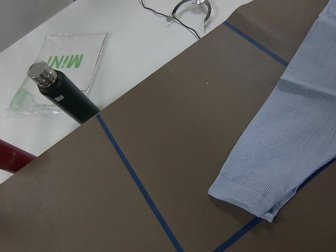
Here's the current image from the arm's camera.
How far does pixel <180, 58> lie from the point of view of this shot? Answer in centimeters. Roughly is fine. Maybe 61 centimetres.
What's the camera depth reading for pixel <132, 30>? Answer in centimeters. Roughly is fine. Approximately 87 centimetres.
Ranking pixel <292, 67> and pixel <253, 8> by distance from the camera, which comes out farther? Pixel <253, 8>, I'd say.
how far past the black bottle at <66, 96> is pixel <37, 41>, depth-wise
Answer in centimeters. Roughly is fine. I'd say 40 centimetres.
